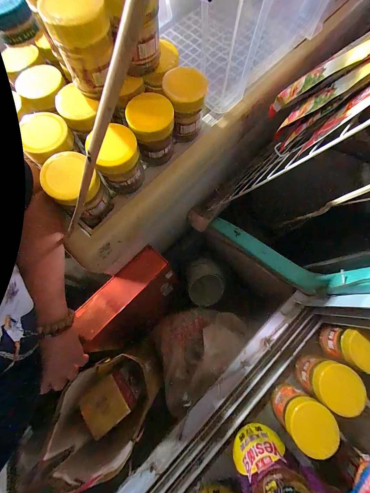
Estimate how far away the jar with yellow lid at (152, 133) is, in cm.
32.0
